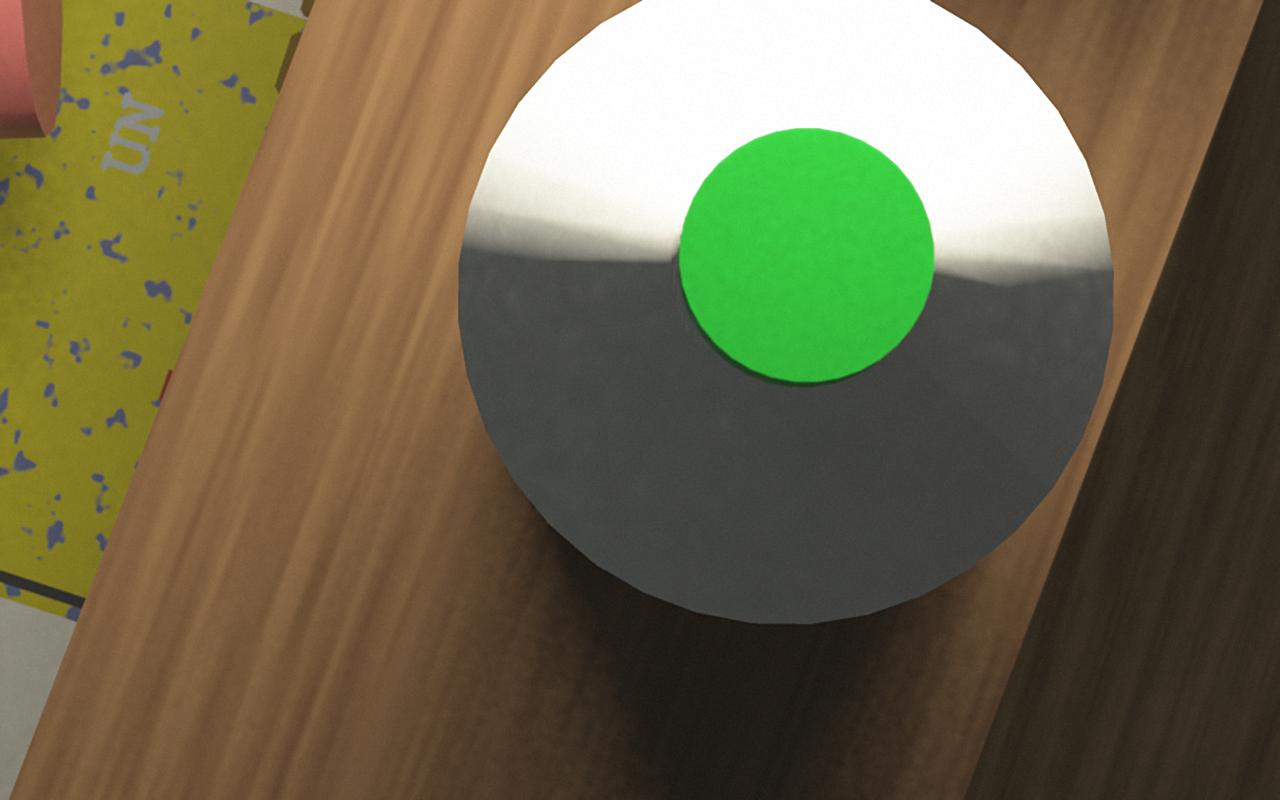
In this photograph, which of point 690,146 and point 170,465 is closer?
point 690,146

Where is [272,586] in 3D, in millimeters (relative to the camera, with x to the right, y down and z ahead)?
(-67, 34, 863)

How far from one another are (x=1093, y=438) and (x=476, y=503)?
0.372 feet

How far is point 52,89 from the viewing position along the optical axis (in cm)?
110.2

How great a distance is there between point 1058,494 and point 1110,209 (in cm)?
5.3

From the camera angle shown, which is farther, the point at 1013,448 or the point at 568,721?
the point at 568,721

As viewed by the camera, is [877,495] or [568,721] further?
[568,721]

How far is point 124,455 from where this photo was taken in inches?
49.04

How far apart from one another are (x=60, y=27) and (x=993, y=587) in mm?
350

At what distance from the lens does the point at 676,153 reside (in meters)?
0.590

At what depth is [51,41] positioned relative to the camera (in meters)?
1.103

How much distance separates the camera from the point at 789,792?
0.861 metres

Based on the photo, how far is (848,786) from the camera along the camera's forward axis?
0.861 metres

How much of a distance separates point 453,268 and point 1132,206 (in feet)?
0.410

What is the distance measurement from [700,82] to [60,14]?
0.542m

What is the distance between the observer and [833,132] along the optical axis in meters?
0.554

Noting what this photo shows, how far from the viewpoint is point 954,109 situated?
608 mm

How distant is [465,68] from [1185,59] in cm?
13.2

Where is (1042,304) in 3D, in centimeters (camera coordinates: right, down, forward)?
(5.2, -1.2, 61.1)

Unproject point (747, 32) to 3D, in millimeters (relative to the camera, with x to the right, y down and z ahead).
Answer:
(14, -48, 614)

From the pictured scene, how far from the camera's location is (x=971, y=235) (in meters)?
0.592
